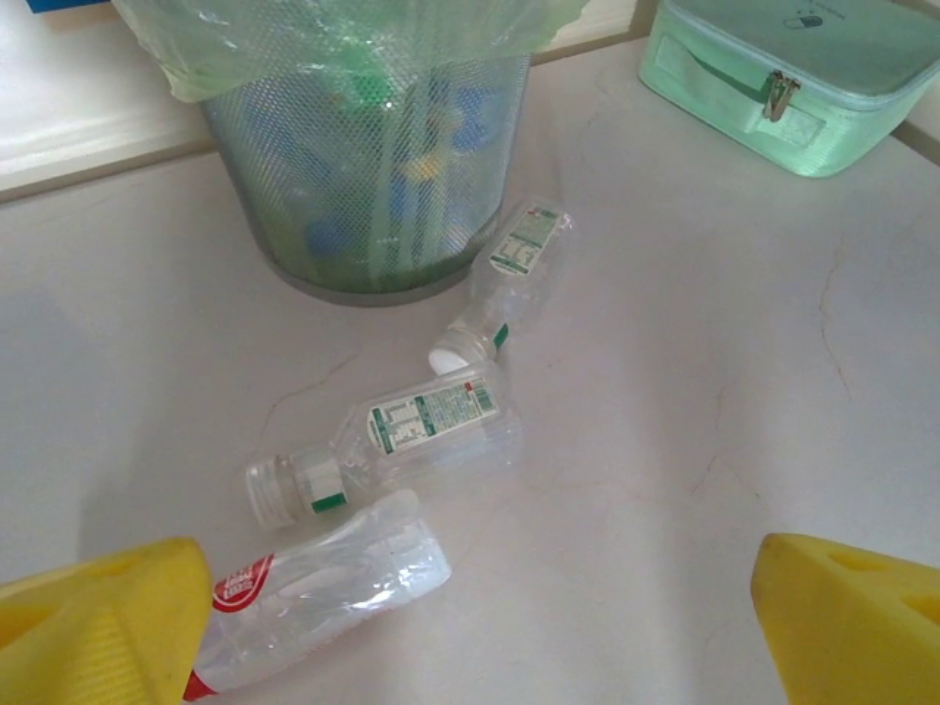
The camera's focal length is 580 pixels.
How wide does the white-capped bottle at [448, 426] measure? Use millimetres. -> 53 mm
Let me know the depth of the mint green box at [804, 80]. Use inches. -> 20.5 in
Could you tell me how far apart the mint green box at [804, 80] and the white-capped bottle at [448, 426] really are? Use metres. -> 0.469 m
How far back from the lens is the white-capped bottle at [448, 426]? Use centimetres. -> 33.3 cm
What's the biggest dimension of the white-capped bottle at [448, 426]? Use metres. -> 0.158 m
